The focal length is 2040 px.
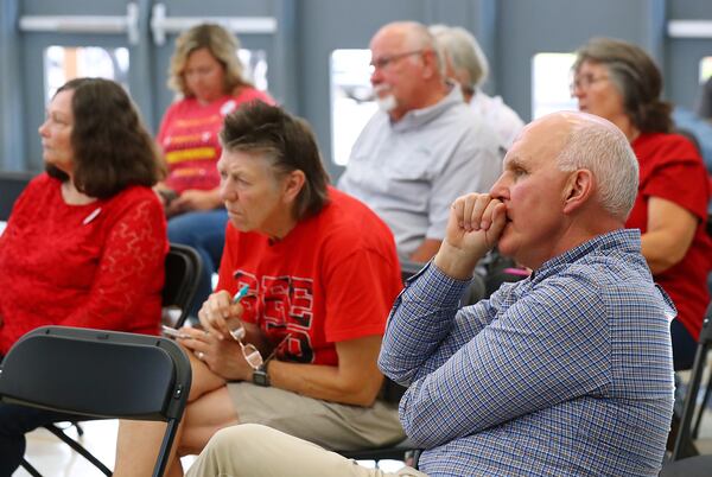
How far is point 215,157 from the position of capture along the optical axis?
8903mm

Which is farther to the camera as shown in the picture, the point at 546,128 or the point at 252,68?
the point at 252,68

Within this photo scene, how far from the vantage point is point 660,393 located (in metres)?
3.37

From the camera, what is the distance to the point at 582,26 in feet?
36.8

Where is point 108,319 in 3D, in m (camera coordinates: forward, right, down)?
(5.59, -0.68, 0.22)

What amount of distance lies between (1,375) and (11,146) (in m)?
10.5

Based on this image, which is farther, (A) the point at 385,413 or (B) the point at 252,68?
(B) the point at 252,68

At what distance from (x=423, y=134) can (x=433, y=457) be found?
3801 millimetres

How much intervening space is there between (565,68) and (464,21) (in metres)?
0.69

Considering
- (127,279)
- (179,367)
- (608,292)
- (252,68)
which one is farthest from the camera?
(252,68)

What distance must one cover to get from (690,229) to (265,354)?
157cm

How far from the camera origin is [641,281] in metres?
3.41

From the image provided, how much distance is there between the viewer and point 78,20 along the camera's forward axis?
1449 cm

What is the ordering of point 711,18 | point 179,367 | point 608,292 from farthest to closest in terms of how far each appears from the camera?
1. point 711,18
2. point 179,367
3. point 608,292

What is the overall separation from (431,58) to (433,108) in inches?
11.1

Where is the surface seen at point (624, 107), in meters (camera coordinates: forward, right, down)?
(6.35, 0.84, -0.41)

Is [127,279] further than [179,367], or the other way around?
[127,279]

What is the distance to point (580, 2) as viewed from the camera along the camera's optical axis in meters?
11.2

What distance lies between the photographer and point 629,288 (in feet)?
11.0

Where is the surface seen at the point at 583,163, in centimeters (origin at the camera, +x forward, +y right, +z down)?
(349, 39, -13)

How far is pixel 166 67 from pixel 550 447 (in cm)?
1083

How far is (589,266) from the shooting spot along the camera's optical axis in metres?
3.42

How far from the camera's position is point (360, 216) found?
502cm
